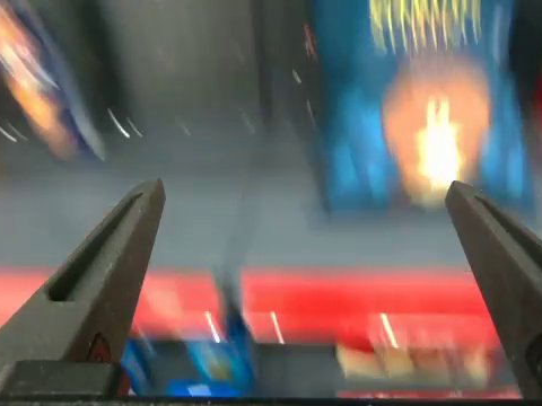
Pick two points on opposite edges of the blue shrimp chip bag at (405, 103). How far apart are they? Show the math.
Physical size: about 15.3 cm
Edge pixels: (326, 105), (518, 101)
Size in the image = sqrt((518 - 326)^2 + (105 - 101)^2) = 192 px
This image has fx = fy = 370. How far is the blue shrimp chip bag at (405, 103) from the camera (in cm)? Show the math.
Distance = focal length * physical size / size in the image = 370 * 15.3 / 192 = 29.5 cm
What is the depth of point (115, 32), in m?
0.469
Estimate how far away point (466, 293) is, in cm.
27.5
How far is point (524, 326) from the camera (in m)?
0.085
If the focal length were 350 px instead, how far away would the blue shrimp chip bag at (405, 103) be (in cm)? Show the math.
Distance = focal length * physical size / size in the image = 350 * 15.3 / 192 = 27.9 cm
